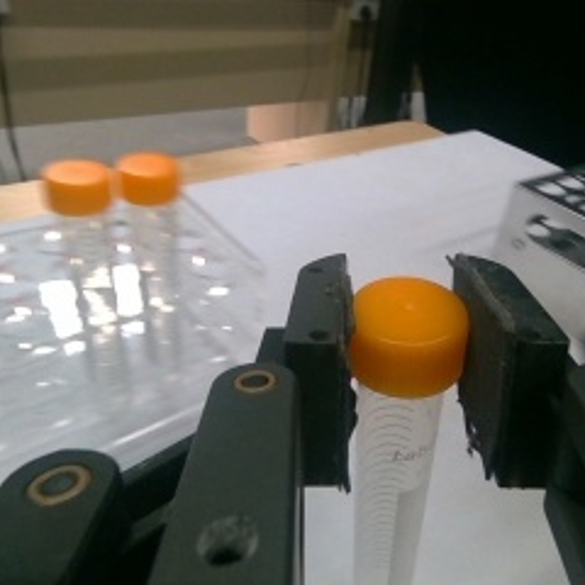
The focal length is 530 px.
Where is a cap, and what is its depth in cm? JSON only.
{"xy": [147, 169], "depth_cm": 17.9}
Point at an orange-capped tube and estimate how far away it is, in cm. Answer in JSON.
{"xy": [408, 342], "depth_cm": 9.2}
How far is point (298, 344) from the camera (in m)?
0.08
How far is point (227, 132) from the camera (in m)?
2.43
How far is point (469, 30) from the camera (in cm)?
133.0
